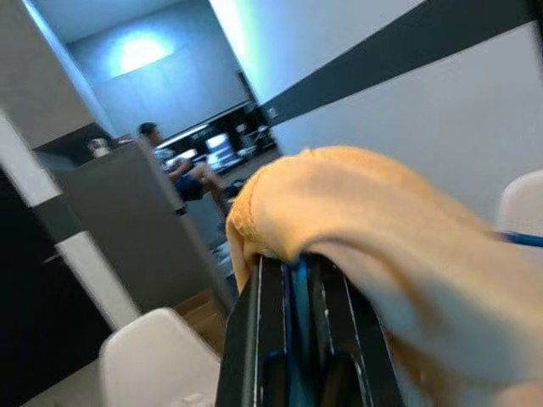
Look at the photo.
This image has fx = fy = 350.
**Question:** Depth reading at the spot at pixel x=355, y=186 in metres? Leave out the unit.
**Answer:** 0.087

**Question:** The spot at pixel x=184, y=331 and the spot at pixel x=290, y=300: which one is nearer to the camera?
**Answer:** spot at pixel x=290, y=300

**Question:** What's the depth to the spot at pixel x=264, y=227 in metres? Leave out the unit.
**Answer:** 0.085

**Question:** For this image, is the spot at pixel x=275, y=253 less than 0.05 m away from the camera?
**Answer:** no

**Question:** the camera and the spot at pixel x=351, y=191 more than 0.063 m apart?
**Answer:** yes

